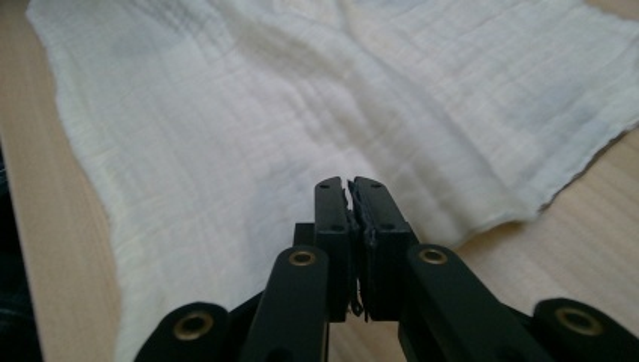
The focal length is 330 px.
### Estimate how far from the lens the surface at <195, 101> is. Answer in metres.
0.173 metres from the camera.

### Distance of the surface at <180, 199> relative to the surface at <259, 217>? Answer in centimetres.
About 4.0 centimetres apart.

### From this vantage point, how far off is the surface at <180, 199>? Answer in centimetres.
I'd estimate 14.9 centimetres.

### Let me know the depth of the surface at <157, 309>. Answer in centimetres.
12.8 centimetres.

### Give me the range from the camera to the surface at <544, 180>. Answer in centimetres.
Roughly 13.1 centimetres.

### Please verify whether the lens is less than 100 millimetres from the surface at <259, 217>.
no

